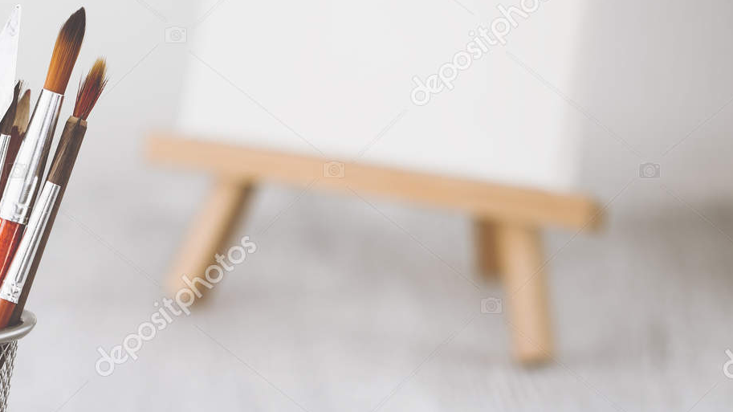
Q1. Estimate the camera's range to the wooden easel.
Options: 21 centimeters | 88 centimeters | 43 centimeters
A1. 88 centimeters

